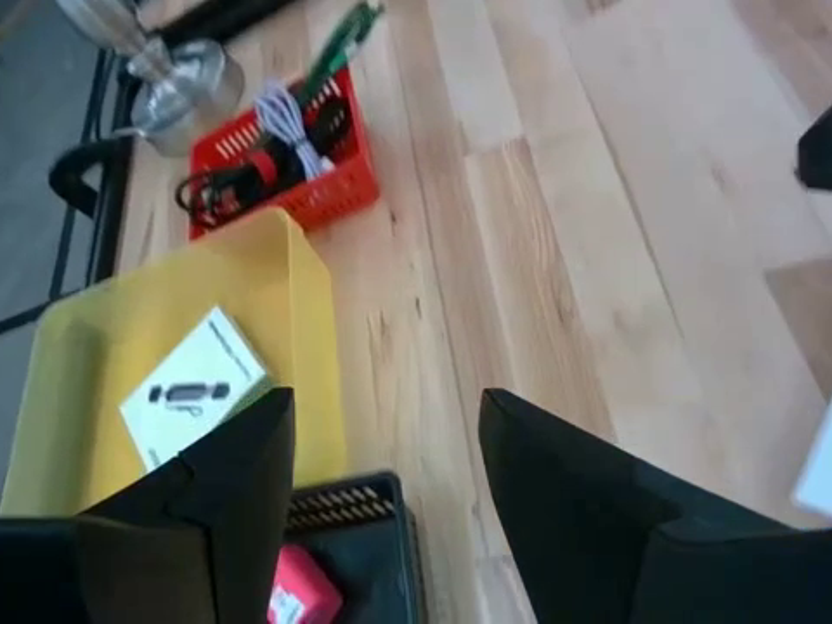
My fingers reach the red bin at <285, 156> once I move five centimetres left, two centimetres up and thirty-five centimetres forward.
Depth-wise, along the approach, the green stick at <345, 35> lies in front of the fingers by thirty-four centimetres.
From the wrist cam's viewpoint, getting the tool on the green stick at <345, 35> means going up.
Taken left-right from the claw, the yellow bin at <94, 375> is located twenty-three centimetres left.
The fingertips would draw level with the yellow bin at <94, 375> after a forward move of thirty-five centimetres.
